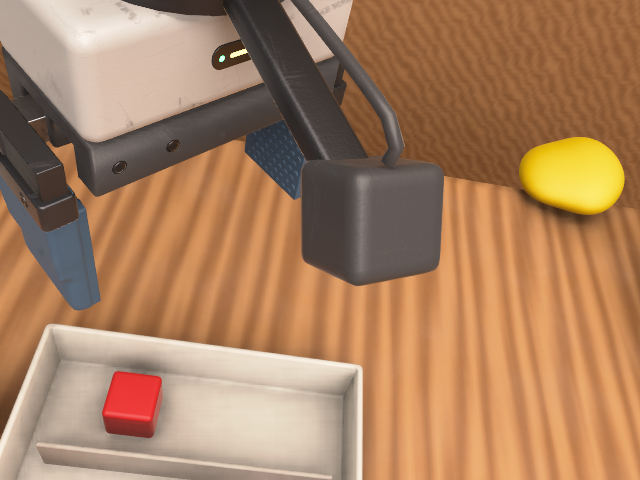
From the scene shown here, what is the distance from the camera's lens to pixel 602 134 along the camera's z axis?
137.9 cm

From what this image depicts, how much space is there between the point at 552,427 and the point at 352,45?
964 mm

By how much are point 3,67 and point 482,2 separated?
1.016 metres

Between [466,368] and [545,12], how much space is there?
3.083 feet

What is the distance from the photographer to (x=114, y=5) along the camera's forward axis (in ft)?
0.480

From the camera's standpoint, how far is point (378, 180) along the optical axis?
117 mm

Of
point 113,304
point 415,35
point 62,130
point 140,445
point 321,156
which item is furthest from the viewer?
point 415,35

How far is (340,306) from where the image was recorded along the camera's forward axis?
47.5 cm

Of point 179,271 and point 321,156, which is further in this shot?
point 179,271

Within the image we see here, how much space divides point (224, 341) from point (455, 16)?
95.8 cm

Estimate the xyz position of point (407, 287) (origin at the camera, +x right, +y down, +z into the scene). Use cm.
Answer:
(7.2, 3.9, 49.9)

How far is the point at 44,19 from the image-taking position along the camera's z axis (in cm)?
14.3

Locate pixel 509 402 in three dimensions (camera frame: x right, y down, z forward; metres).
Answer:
(0.140, 0.120, 0.448)

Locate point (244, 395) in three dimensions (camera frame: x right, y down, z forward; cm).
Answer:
(-5.1, 10.5, 41.0)

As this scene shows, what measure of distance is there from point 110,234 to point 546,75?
1.072 metres

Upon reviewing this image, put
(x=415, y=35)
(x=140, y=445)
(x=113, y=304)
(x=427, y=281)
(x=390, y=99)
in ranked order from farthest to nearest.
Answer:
(x=390, y=99)
(x=415, y=35)
(x=427, y=281)
(x=113, y=304)
(x=140, y=445)

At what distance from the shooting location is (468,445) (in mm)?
421

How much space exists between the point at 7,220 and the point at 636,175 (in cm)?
142.8

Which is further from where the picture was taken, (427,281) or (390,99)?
(390,99)

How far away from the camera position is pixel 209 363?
0.396m

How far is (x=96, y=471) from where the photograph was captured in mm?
362

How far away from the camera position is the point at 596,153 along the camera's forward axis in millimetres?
580

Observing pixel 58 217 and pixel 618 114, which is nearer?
pixel 58 217
